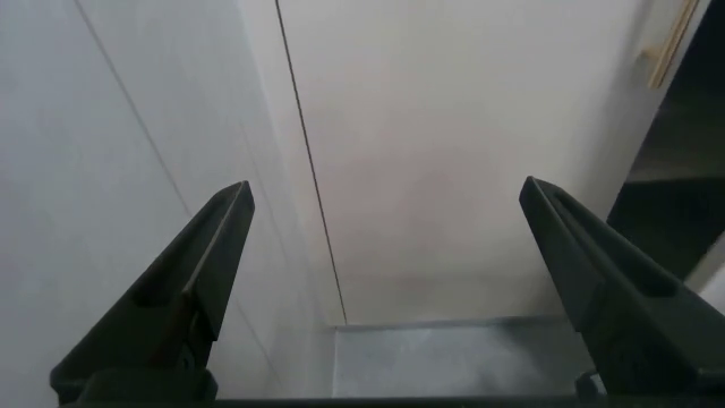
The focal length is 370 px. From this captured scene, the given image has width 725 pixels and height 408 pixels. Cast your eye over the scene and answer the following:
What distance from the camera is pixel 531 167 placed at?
559 mm

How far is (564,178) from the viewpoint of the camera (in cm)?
57.2

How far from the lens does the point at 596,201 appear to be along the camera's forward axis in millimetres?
603
